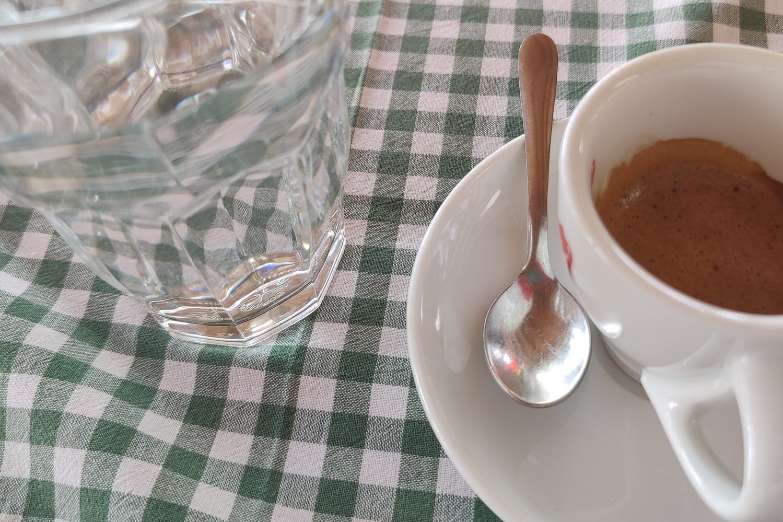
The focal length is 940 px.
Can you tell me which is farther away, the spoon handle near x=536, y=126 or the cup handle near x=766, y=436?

The spoon handle.

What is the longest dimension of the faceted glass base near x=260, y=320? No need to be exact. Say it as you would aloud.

Four centimetres.

